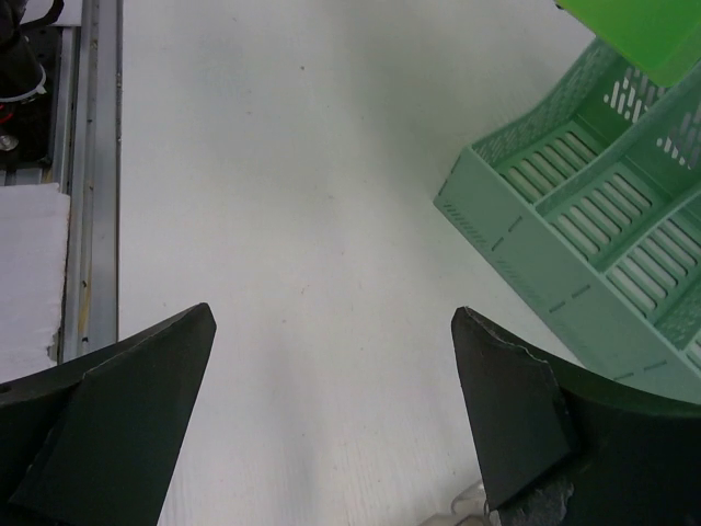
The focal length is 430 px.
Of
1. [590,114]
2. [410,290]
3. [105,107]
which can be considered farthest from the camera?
[590,114]

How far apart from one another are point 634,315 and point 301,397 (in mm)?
271

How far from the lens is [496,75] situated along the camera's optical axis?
59.3 centimetres

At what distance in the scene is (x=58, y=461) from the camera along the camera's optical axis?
7.1 centimetres

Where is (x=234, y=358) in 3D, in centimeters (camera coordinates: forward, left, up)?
(35.4, 9.6, -7.4)

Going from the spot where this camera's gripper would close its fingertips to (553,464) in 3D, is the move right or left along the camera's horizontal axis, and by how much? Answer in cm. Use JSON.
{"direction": "right", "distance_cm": 4.4}

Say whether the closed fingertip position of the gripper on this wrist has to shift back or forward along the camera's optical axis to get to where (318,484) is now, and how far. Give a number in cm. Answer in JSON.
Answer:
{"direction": "forward", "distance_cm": 17.1}

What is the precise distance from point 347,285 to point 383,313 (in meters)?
0.043

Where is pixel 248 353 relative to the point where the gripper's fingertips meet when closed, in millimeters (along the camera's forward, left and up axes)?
(208, 79, -53)

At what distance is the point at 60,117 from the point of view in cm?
44.1

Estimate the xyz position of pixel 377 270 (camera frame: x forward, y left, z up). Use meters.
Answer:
(0.416, -0.025, -0.001)

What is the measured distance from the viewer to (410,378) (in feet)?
1.216

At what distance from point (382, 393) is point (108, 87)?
44.1cm

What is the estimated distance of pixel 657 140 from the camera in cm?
49.1

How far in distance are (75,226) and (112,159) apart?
8.3 centimetres

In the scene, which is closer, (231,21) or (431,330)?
(431,330)

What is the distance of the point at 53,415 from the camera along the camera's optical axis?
0.226ft

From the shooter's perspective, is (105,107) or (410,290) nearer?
(410,290)

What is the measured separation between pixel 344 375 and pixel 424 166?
0.259 m

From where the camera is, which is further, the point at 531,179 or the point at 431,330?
the point at 531,179

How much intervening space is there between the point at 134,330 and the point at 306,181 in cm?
21.8

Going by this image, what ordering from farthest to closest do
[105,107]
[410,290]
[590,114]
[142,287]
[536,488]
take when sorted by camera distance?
[590,114] → [105,107] → [410,290] → [142,287] → [536,488]

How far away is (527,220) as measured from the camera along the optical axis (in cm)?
38.0

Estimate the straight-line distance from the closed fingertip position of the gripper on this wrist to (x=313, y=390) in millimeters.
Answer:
221

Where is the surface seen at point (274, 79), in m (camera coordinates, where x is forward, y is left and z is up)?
(0.515, 0.092, 0.229)

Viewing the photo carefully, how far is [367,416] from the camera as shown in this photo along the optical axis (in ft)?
1.148

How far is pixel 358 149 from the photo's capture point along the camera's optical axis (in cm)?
48.5
